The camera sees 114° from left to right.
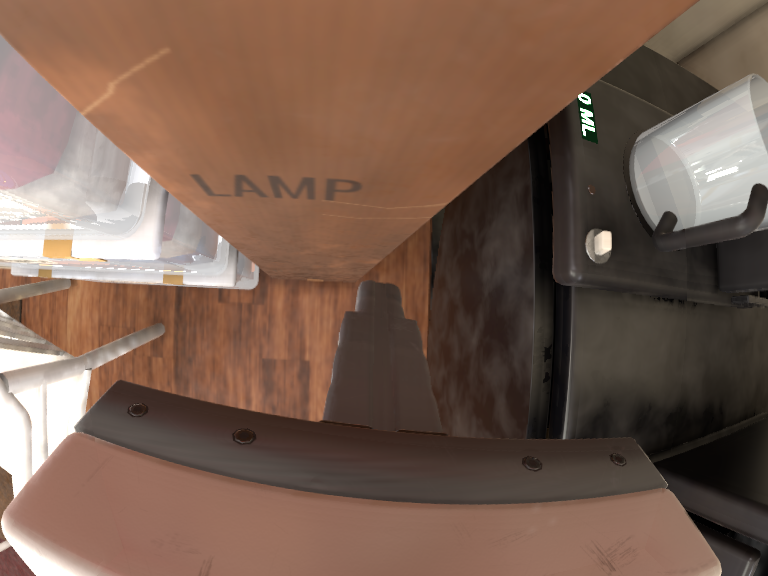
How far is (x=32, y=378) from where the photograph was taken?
455 mm

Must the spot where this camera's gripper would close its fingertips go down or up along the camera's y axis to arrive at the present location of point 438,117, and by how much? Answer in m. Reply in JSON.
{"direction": "up", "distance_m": 0.098}

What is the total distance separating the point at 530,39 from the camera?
0.388 feet

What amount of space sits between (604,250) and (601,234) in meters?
0.012

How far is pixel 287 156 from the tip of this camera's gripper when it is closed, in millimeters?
121

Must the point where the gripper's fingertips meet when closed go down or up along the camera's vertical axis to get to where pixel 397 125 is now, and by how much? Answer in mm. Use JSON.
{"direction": "up", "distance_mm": 98}

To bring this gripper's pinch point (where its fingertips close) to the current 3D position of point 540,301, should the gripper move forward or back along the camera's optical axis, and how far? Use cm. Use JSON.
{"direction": "forward", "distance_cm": 11.0}

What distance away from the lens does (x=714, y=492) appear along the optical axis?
0.639 ft

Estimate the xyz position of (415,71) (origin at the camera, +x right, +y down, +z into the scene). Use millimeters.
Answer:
(14, -94, 149)

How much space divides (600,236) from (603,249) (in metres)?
0.010

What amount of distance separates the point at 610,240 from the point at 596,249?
16 mm

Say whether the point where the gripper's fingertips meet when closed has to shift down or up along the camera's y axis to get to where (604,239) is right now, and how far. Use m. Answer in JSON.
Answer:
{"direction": "up", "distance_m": 0.043}

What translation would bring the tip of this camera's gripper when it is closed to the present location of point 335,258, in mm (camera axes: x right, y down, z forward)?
(-87, -63, 505)

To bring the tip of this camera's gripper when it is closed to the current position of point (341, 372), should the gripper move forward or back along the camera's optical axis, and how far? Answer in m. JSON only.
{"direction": "back", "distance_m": 0.093}

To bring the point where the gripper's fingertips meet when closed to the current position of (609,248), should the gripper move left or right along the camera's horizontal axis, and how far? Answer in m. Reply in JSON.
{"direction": "right", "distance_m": 0.165}

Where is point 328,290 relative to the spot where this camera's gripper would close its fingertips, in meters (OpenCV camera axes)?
(-0.171, 0.000, 0.998)

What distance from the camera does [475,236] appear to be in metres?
0.443

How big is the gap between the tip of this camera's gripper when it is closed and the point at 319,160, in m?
0.113

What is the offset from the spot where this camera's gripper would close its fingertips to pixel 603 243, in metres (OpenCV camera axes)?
(0.161, -0.040, 0.037)

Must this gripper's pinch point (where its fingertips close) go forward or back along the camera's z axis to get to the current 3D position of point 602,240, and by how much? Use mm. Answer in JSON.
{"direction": "forward", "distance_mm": 37}
